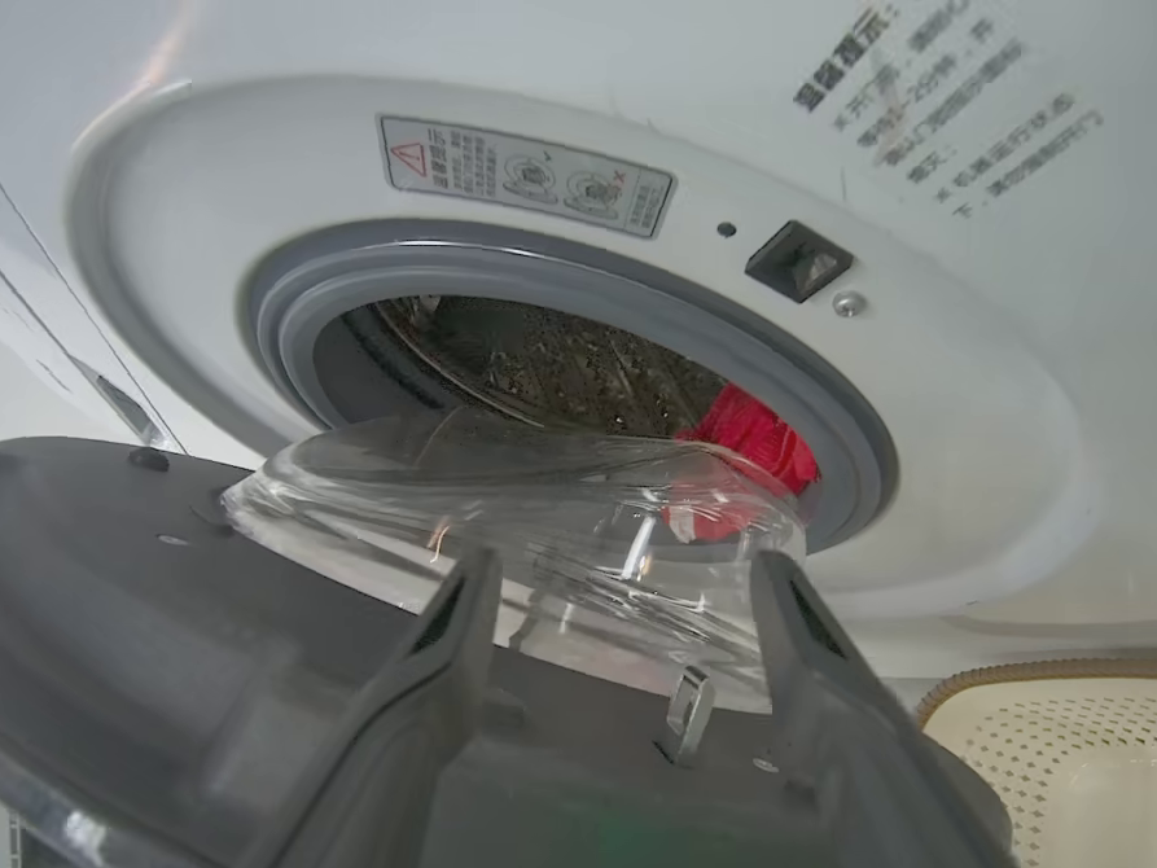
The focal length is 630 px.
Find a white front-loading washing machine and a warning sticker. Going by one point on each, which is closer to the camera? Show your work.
White front-loading washing machine: pixel (1073, 325), depth ≈ 14.8 cm
Warning sticker: pixel (527, 175), depth ≈ 16.9 cm
Compare the depths: 14.8 < 16.9
Answer: white front-loading washing machine
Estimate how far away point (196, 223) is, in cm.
21.8
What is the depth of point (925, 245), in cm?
13.7
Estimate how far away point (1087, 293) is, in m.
0.14
